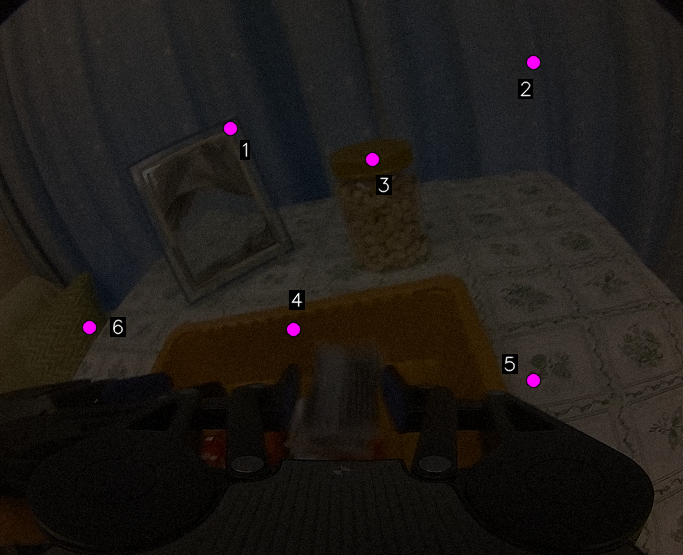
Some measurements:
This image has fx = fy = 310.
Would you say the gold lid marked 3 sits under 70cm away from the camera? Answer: Yes.
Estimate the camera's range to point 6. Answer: Maybe 71.9cm.
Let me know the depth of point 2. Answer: It's roughly 38.0cm from the lens.
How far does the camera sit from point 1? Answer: Roughly 38.5cm from the viewpoint.
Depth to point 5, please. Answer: Depth: 21.2cm.
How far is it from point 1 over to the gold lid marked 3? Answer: They're about 22.4cm apart.
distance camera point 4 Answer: Approximately 25.9cm.
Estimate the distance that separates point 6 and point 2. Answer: I'd say 124.5cm.
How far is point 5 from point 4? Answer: About 20.0cm, straight-line.
